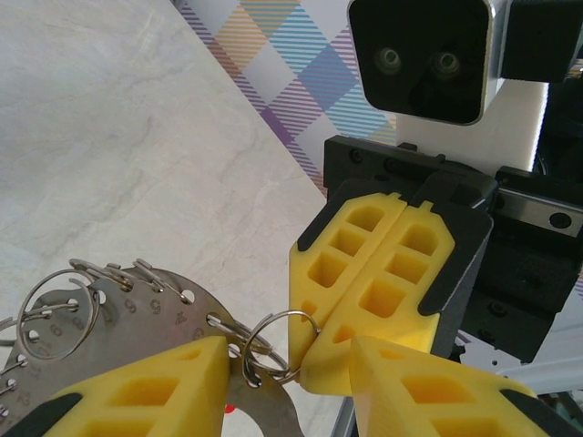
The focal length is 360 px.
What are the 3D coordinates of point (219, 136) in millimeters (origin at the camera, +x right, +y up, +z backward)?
(-107, 133, -567)

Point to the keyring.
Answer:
[137, 340]

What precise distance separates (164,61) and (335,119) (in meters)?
0.326

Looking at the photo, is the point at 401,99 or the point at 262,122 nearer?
the point at 401,99

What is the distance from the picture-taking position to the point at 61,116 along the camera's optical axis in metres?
0.392

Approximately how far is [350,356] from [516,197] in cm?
8.3

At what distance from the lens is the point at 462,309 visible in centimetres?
10.9

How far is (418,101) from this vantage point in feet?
0.383

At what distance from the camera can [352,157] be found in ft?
0.499

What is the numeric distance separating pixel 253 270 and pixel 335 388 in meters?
0.386

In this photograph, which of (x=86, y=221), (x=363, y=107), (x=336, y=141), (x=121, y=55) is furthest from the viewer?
(x=363, y=107)

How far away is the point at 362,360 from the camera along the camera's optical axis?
0.265 feet

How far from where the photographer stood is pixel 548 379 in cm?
37.1

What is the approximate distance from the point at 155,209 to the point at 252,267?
0.146m

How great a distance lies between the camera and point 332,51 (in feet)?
2.132

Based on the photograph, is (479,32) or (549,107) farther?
(549,107)

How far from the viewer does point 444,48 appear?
10.0 centimetres

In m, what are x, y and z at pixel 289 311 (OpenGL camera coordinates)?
(0.001, -0.027, -0.104)
